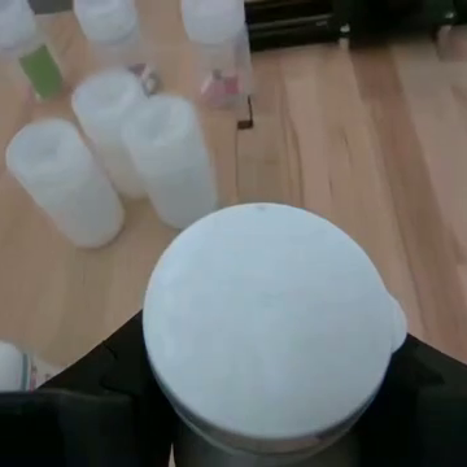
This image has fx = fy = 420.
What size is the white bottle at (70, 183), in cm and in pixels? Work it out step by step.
Actual span ≈ 6.6 cm
Endpoints: (23, 127), (115, 236)
Span in the image = √((115 - 23)² + (236 - 127)²) = 143 px
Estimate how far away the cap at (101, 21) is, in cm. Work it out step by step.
Actual span ≈ 3.2 cm
Endpoints: (78, 21), (136, 21)
Span in the image = 136 - 78 = 58 px
Distance = focal length × actual span / span in the image = 420 × 3.2 / 58 = 23.2 cm
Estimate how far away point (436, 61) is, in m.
0.445
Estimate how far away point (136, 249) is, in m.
0.210
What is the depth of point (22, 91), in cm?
29.2
